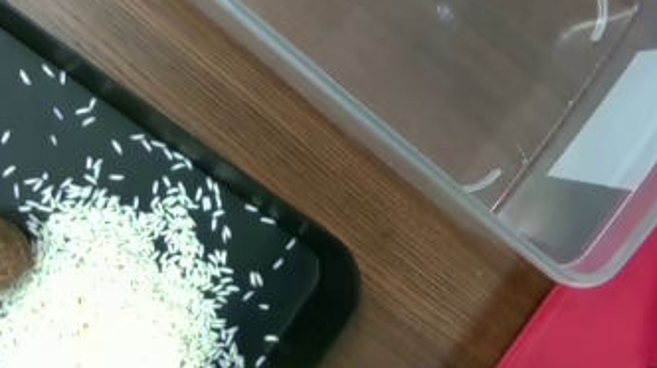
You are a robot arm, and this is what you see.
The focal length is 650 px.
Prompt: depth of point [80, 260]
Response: About 29.5 cm from the camera.

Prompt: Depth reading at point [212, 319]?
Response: Close to 30.9 cm.

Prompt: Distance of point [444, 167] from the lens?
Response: I'd estimate 33.1 cm.

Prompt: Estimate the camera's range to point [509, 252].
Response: Close to 34.1 cm.

